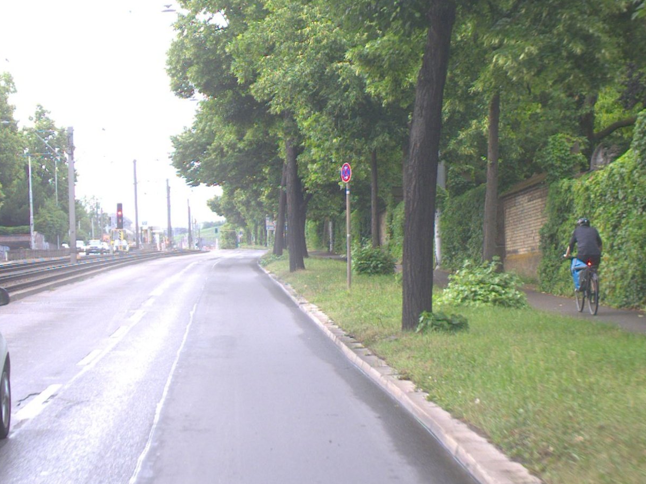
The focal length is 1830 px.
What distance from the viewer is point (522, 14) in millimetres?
21696

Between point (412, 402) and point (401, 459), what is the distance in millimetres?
3642

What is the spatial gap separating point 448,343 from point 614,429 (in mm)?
9015

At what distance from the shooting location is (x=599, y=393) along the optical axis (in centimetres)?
1399

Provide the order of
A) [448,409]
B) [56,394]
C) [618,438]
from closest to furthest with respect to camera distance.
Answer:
[618,438] < [448,409] < [56,394]

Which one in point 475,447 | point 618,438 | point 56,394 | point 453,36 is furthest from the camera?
point 453,36

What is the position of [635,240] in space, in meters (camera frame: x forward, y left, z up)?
(33.08, -5.60, 0.03)

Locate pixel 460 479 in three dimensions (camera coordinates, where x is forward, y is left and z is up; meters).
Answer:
(11.24, -0.84, -1.45)

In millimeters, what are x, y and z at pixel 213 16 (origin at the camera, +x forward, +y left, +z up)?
(57618, 3436, 7062)

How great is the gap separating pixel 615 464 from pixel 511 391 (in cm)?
432

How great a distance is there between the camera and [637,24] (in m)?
21.4

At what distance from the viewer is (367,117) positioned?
3986 cm

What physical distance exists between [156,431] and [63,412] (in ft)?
4.63

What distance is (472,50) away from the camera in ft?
84.6

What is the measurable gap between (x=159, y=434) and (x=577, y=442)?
147 inches

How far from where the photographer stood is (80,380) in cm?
1857

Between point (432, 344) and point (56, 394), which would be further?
point (432, 344)

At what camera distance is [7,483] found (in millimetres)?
11025

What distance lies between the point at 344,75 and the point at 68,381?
69.4ft

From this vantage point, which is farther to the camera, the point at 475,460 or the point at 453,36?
the point at 453,36

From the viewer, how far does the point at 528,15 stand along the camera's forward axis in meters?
21.7

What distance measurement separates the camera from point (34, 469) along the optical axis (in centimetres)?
1160
